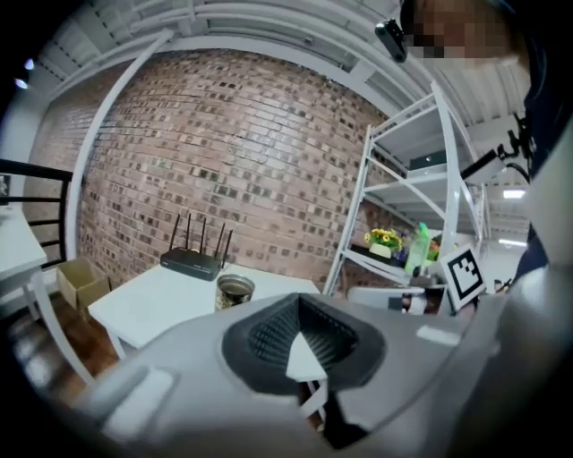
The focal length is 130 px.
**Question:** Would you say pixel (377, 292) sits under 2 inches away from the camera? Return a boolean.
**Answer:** False

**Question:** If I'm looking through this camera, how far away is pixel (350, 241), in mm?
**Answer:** It's 879 millimetres away.

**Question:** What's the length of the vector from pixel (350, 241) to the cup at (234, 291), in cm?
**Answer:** That's roughly 83.0 centimetres.

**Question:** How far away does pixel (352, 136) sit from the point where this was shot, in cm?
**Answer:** Depth: 82.8 centimetres.

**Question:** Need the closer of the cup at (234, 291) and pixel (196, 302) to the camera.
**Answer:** The cup at (234, 291) is nearer.

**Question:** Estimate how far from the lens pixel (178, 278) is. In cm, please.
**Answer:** Somewhere near 40.3 centimetres.

